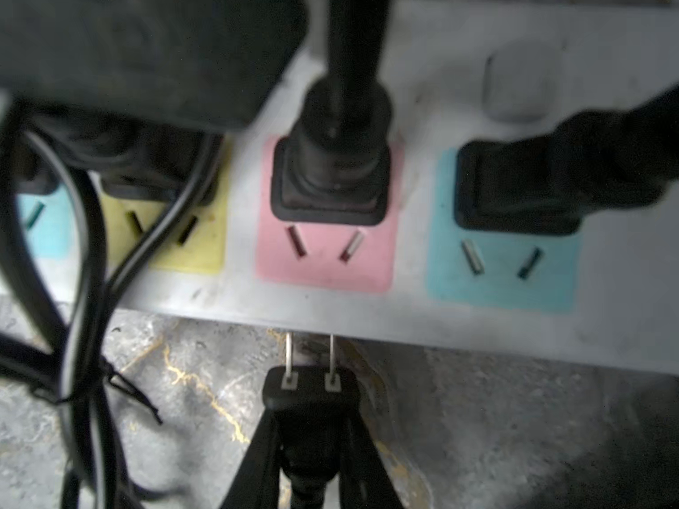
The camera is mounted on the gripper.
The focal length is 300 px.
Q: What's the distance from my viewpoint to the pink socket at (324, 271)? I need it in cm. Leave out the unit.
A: 7.9
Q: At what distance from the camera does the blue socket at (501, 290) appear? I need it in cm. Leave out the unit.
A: 8.0
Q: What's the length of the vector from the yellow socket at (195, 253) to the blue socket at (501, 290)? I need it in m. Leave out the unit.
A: 0.080
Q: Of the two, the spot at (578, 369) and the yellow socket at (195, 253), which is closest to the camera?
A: yellow socket at (195, 253)
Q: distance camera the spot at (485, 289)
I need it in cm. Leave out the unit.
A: 8.1
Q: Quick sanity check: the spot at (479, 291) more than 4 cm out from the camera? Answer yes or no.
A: Yes
